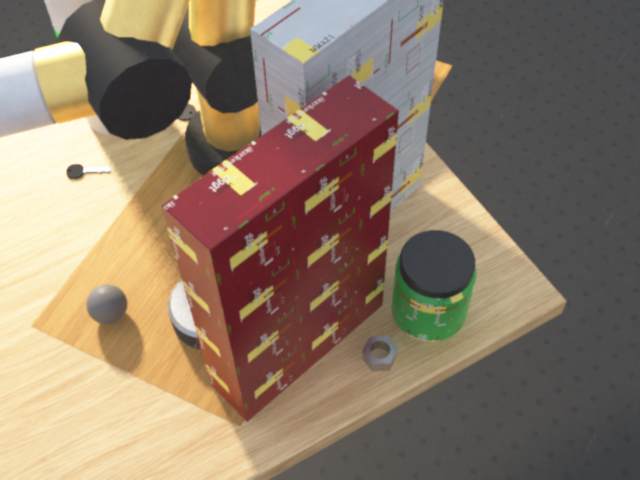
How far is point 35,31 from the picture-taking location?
229.2 centimetres

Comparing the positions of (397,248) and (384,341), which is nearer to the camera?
(384,341)

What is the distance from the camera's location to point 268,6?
120.7 cm

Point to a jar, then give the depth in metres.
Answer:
(433, 285), 0.814 metres

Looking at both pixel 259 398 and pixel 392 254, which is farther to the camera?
pixel 392 254

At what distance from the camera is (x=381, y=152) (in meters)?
0.693

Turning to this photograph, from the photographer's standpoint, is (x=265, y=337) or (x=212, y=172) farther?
(x=265, y=337)

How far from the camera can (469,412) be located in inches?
64.38

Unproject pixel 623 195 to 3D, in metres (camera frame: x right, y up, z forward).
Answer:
(0.695, 0.102, 1.934)

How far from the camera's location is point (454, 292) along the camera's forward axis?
817 millimetres

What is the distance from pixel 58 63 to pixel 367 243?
1.037 ft

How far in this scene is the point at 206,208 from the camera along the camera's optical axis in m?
0.616

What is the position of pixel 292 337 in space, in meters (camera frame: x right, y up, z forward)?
(-0.026, -0.092, 0.794)

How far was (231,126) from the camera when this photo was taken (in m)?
0.970

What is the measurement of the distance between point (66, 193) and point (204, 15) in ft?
0.994

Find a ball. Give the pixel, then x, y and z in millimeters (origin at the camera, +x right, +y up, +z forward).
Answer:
(106,304), at (-222, -67, 879)

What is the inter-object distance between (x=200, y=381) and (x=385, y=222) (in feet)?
0.849

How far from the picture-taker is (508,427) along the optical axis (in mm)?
1616

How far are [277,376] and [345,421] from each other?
84 mm
